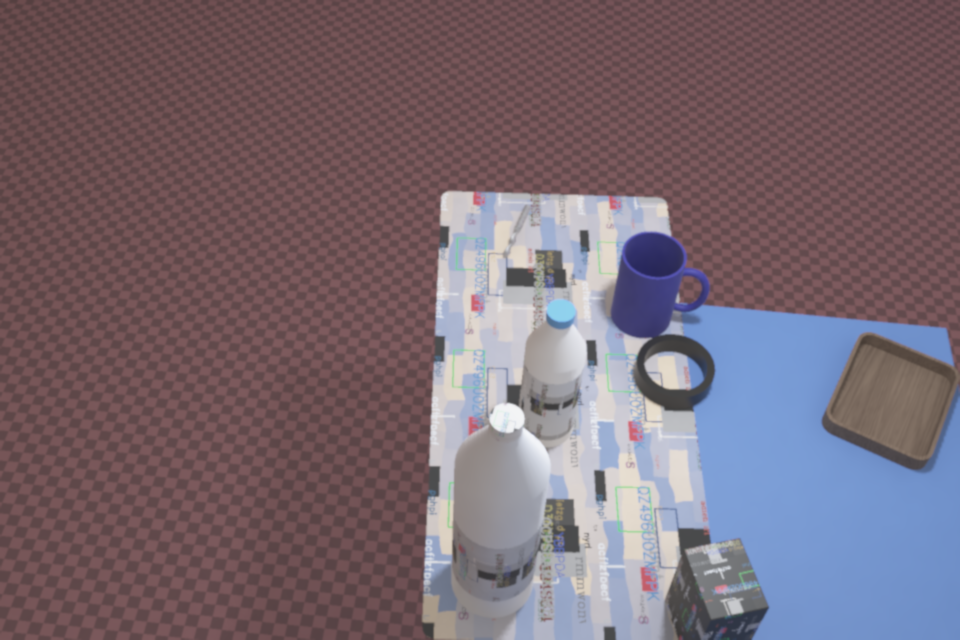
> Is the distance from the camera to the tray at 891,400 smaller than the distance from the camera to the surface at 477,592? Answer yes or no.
No
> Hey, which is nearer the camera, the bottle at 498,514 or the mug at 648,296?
The bottle
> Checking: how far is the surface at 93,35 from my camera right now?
3.26 m
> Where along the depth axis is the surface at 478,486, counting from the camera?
1.00 m
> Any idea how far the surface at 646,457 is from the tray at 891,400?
0.32 m
